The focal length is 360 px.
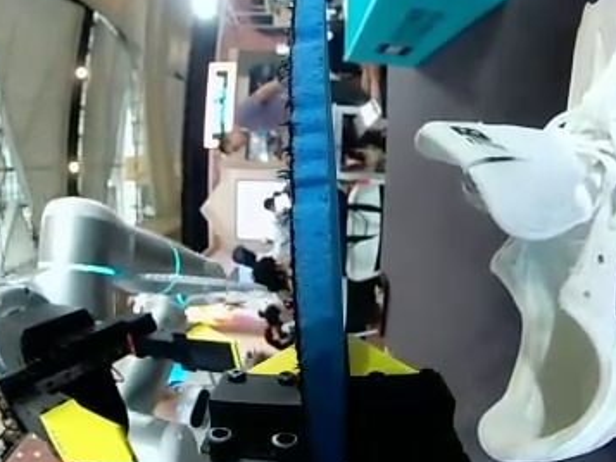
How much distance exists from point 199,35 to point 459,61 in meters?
6.206

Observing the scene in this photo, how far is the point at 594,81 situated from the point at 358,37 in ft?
1.408

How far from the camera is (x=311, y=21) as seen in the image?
0.264ft

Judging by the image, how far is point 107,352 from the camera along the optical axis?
0.197 meters

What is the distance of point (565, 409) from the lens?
0.153 meters

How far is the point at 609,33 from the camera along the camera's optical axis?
0.405ft

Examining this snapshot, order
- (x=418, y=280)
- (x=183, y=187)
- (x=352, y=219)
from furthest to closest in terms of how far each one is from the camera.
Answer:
(x=183, y=187)
(x=352, y=219)
(x=418, y=280)

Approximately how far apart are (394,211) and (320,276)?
78.3 centimetres

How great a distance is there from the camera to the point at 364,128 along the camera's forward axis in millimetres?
2453

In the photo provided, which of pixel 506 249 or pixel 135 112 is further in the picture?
pixel 135 112

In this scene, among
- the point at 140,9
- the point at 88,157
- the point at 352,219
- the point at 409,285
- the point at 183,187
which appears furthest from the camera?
the point at 183,187

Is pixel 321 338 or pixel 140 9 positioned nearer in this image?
pixel 321 338

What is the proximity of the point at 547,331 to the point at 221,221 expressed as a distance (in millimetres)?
6336

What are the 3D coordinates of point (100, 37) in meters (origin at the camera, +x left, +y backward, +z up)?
(3.591, -4.785, 3.172)

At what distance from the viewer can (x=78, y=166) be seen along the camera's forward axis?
5.046 m

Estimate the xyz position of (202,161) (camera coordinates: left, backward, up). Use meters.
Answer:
(1.952, -6.426, 1.260)

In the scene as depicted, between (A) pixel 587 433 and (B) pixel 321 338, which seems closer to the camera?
(B) pixel 321 338

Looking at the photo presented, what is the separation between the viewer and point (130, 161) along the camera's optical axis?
5.959m

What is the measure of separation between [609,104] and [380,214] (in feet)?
4.347

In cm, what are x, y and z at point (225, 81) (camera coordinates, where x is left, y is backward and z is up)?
(145.7, -576.4, 253.2)

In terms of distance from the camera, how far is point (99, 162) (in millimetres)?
5563

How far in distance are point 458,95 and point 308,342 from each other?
49.3 cm

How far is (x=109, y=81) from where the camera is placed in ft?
16.966
